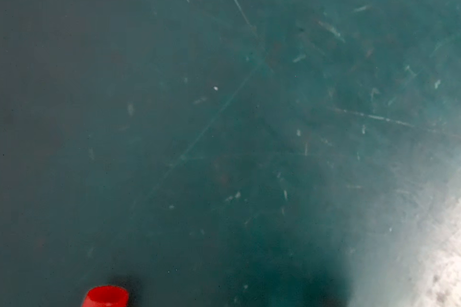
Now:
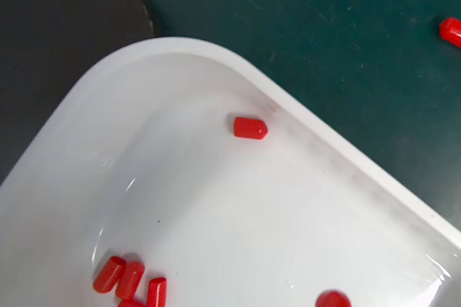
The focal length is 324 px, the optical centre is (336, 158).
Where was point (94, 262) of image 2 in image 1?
out of view
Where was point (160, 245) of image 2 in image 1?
out of view
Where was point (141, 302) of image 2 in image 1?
out of view
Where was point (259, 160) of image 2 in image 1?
out of view
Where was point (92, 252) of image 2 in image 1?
out of view
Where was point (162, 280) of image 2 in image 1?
out of view
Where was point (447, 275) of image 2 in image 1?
out of view
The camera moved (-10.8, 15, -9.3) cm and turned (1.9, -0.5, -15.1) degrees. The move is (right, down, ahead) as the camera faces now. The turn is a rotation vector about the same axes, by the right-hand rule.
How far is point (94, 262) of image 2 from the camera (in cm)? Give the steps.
Match in image 1: out of view, so can't triangulate
Depth ~ 18.4 cm
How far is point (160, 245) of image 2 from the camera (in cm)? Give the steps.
Match in image 1: out of view, so can't triangulate
Depth ~ 18.6 cm
